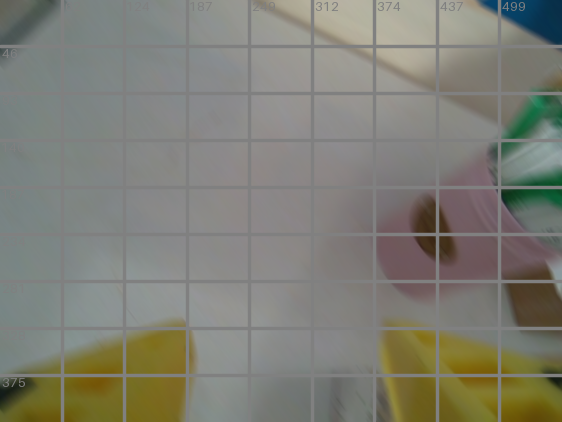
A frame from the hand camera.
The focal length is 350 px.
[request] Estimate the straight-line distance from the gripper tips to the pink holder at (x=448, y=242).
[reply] approximately 9.5 inches
